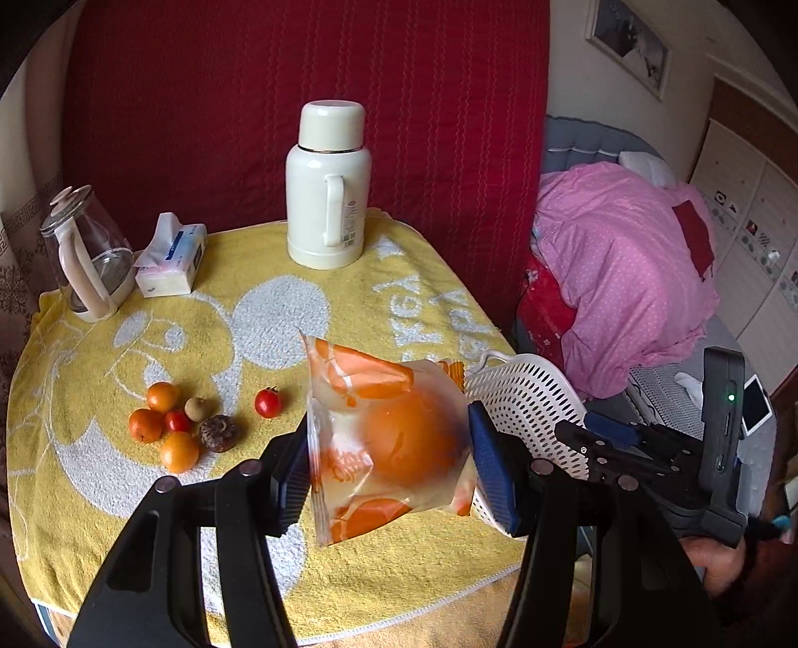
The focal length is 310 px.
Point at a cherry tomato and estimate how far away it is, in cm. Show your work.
Pixel: (267, 403)
Opposite edges: (261, 389), (275, 417)
Span in the image = sqrt((275 - 261)^2 + (417 - 389)^2) = 31 px
True span ≈ 3.1 cm
Distance = focal length * true span / span in the image = 310 * 3.1 / 31 = 31.0 cm
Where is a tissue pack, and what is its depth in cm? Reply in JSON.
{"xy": [171, 262], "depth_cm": 35.4}
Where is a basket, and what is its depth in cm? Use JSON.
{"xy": [529, 394], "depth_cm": 32.7}
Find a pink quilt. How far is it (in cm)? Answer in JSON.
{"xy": [624, 269], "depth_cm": 84.2}
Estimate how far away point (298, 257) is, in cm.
45.7
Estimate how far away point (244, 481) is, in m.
0.067
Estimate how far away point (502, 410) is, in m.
0.339
